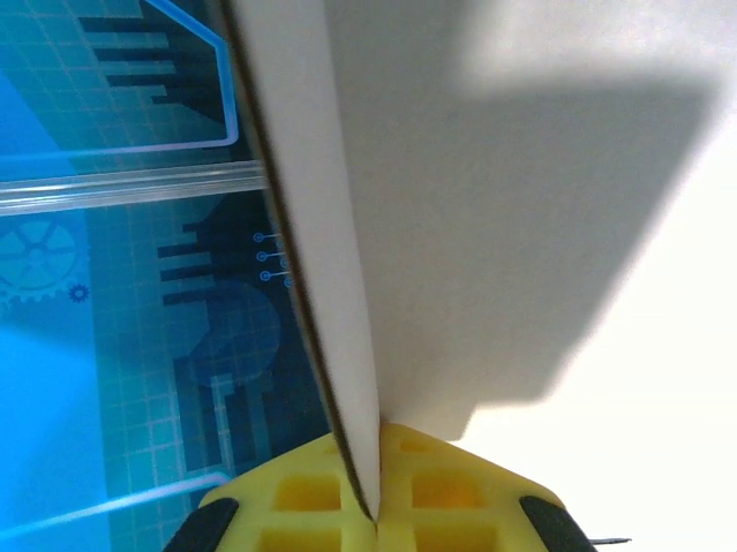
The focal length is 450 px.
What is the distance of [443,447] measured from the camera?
0.078m

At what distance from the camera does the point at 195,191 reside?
809 mm

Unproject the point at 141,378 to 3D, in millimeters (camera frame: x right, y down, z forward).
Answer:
(-357, 161, 704)

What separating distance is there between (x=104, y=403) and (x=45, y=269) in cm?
24.2

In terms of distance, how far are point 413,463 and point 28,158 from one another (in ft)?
2.739

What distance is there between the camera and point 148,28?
526 millimetres

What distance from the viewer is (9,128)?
2.042ft

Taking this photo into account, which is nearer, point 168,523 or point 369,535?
point 369,535

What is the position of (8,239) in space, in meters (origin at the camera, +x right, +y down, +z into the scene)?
(-0.582, -0.060, 0.726)

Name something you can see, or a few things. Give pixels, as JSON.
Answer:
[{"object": "upright box panel", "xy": [346, 288]}]

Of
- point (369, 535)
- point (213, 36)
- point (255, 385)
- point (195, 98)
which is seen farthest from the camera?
point (255, 385)

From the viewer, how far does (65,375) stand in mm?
683

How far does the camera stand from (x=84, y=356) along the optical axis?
2.286 feet

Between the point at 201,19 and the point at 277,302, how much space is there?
1.429 ft

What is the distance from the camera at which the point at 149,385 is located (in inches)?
27.69

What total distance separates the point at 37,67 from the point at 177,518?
0.629 metres

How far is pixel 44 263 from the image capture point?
0.726 metres

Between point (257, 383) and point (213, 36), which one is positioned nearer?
point (213, 36)
